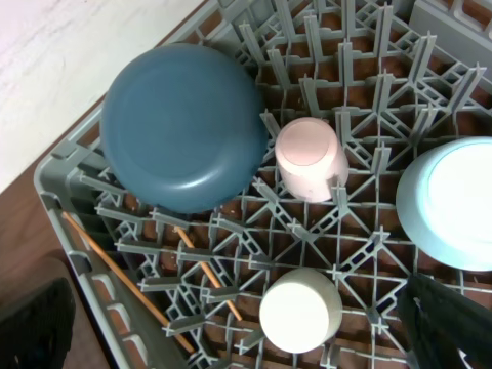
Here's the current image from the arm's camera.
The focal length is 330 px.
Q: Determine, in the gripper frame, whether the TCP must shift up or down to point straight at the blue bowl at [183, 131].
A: down
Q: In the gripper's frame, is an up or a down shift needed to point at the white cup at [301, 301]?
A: down
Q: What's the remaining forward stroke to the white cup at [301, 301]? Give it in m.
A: 0.137
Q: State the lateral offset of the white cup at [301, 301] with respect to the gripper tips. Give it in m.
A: right 0.057
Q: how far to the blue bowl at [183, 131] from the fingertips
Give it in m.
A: 0.276
